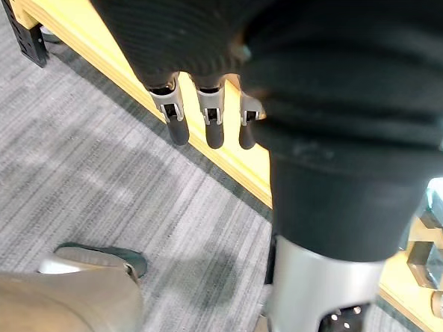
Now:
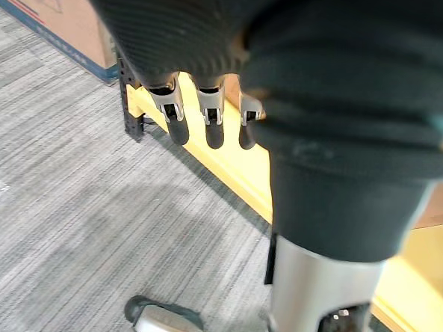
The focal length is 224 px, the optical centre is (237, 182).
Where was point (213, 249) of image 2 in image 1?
[152, 190]
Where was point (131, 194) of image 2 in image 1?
[41, 132]
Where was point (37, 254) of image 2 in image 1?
out of view
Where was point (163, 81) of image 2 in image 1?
on the gripper
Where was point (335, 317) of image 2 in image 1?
on the gripper
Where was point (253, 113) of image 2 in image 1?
on the gripper
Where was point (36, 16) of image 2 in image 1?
out of view
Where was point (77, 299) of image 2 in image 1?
out of view
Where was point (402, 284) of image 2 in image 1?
hidden
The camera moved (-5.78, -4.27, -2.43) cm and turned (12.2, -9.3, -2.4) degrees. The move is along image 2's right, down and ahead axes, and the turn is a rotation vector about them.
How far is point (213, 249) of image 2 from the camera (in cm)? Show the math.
Match in image 1: (152, 190)
Lens distortion: small
Without the rotation = (152, 190) rotated by (-12.2, 9.3, 2.4) degrees = (189, 235)
Parallax in x = 189 - 213 = -24 px
Pixels from centre = 189 - 237 = -48 px
Depth = (focal length * move right - pixels from centre * move ahead) / parallax = (224 * (-5.78) - (-48) * (-2.43)) / (-24) = (-1294.72 - 116.64) / (-24) = -1411.36 / (-24) = 58.8 cm
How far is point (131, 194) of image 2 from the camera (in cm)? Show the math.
Match in image 1: (41, 132)
Lens distortion: small
Without the rotation = (41, 132) rotated by (-12.2, 9.3, 2.4) degrees = (102, 177)
Parallax in x = 102 - 131 = -29 px
Pixels from centre = 102 - 237 = -135 px
Depth = (focal length * move right - pixels from centre * move ahead) / parallax = (224 * (-5.78) - (-135) * (-2.43)) / (-29) = (-1294.72 - 328.05) / (-29) = -1622.77 / (-29) = 56.0 cm
